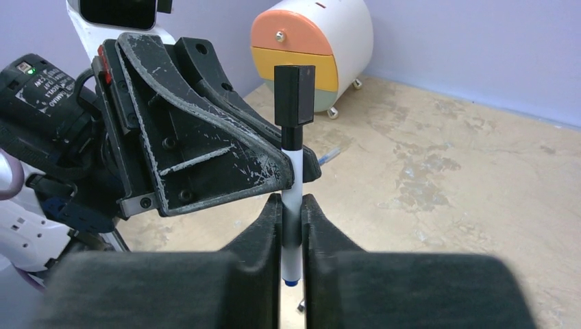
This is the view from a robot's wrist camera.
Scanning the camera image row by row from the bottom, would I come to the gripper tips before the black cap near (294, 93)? Yes.
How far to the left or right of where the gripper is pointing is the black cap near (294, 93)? I'd say 0.1 cm to the right.
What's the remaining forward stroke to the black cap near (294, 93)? 0.8 cm in the pointing direction.
